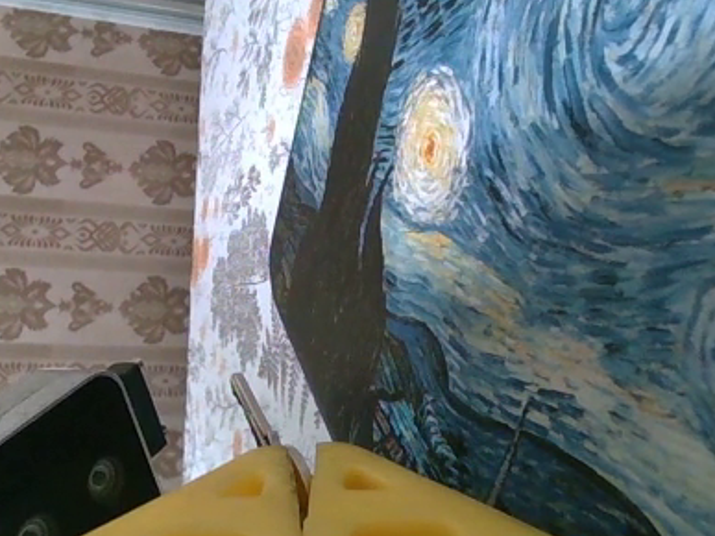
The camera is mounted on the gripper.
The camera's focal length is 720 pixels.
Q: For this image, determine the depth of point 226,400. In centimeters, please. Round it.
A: 51 cm.
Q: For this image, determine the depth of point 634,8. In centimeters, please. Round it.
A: 7 cm.
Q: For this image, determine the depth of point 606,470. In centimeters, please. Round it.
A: 7 cm.
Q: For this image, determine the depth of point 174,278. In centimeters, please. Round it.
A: 73 cm.
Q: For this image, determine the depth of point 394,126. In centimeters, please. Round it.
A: 12 cm.
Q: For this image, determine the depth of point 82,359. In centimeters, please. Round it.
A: 69 cm.
